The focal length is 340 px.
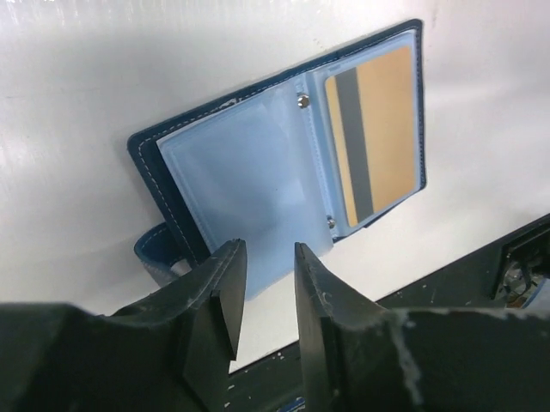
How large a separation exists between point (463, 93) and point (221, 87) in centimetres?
16.4

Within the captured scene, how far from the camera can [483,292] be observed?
355 mm

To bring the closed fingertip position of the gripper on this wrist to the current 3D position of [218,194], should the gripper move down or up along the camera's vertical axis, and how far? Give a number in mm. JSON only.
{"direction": "up", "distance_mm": 23}

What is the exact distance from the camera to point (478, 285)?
1.122 ft

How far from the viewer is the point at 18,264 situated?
0.123 meters

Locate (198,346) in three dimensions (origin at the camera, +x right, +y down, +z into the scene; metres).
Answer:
(-0.017, 0.030, 0.073)

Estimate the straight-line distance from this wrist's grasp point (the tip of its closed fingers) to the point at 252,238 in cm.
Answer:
1.5

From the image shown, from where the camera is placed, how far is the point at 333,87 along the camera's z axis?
0.508 ft

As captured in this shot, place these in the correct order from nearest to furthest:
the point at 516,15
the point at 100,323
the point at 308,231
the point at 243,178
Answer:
the point at 100,323, the point at 243,178, the point at 308,231, the point at 516,15

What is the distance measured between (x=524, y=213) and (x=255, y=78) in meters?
0.326

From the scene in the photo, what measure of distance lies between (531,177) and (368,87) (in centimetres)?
24.2

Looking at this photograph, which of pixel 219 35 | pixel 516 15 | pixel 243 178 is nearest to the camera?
pixel 219 35

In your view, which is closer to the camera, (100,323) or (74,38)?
(100,323)

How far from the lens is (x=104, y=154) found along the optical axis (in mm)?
124

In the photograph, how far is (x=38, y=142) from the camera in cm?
11.2

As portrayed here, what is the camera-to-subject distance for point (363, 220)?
198mm

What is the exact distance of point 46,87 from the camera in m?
0.107

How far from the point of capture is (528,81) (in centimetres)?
24.6

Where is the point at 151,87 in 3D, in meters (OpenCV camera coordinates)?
(-0.047, -0.045, 0.123)

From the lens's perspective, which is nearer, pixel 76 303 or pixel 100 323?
pixel 100 323

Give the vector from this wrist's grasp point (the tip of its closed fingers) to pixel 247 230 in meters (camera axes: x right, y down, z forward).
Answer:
(-0.010, -0.006, 0.009)

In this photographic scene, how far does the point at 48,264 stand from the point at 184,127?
2.93 inches

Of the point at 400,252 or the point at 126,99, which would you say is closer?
the point at 126,99

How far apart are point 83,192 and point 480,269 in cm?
34.8

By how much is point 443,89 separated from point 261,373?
8.41 inches

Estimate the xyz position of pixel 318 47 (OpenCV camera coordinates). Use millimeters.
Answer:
(18, -73, 151)

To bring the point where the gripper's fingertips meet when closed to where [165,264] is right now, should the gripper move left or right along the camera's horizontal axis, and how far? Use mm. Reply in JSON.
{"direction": "left", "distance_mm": 44}
